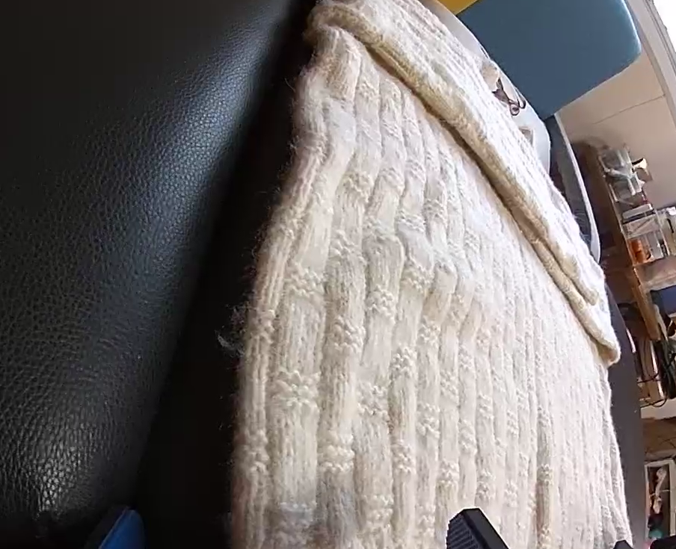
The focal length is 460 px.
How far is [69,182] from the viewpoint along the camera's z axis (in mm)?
126

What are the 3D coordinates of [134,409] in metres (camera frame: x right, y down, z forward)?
(-0.057, 0.036, 0.116)

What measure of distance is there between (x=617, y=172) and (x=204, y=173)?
159.7 centimetres

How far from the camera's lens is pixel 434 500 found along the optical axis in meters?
0.158

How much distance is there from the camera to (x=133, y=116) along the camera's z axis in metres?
0.156

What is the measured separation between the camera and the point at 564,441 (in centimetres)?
28.5

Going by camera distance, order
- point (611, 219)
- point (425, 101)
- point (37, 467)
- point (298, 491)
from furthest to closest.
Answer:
point (611, 219)
point (425, 101)
point (298, 491)
point (37, 467)

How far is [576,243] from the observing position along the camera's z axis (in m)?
0.442

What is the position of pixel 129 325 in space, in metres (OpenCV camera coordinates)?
(-0.060, 0.013, 0.123)

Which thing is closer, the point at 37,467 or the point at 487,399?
the point at 37,467

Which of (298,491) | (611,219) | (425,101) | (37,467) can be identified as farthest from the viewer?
(611,219)

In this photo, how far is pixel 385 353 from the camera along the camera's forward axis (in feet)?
0.539

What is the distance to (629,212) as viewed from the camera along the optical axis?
1.359m

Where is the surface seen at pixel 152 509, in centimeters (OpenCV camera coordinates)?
(-5.2, 6.4, 10.9)

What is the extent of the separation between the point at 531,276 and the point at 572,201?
76.2 centimetres

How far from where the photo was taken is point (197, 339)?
0.454 feet

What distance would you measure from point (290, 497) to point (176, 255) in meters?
0.084

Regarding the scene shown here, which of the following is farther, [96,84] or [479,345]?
[479,345]

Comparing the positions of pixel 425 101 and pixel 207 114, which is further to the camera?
pixel 425 101

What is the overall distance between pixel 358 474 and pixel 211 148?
13.3 centimetres

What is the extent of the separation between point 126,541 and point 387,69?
0.264 metres

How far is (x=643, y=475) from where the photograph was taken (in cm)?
69.1

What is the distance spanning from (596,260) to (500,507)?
86.8 cm
